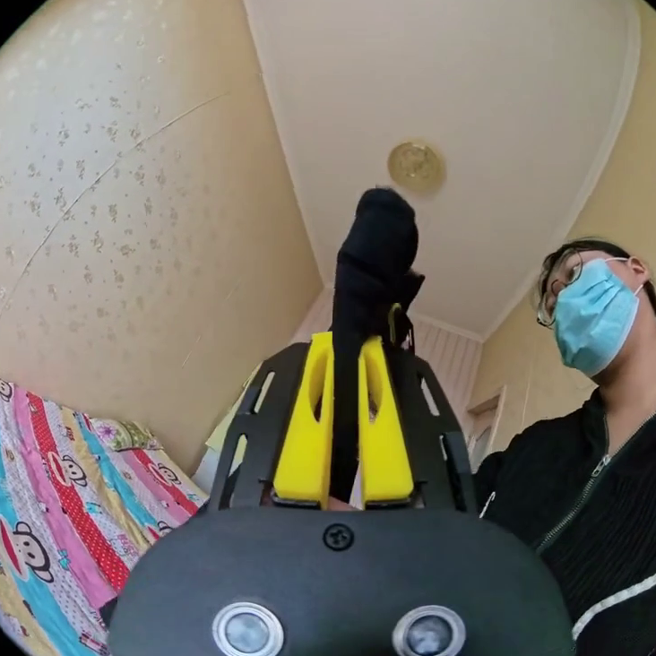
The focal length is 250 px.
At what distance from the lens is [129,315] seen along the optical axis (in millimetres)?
1479

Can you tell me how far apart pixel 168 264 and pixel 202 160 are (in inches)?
32.59

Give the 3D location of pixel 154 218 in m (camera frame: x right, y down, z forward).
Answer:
(-1.206, -0.754, 1.427)

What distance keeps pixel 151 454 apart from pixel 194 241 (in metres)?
1.65

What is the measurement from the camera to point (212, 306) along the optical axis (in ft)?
7.24

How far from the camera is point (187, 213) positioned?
1.66 m

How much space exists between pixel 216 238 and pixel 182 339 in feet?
2.95

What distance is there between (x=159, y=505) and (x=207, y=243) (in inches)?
75.14

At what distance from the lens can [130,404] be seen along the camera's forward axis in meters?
1.61

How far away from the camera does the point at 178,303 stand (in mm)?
1856

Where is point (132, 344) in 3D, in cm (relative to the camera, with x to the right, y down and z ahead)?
(-144.9, 10.6, 155.1)

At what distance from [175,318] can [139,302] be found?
36.7 centimetres

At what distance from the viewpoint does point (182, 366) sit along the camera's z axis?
6.746 ft

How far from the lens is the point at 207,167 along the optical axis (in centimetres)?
162.9

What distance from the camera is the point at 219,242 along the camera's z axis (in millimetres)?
2037

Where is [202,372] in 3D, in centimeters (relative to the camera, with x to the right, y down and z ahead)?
(-124.0, 42.0, 229.1)

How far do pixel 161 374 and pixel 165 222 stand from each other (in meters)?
1.20

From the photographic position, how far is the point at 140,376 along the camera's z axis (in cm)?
166.8
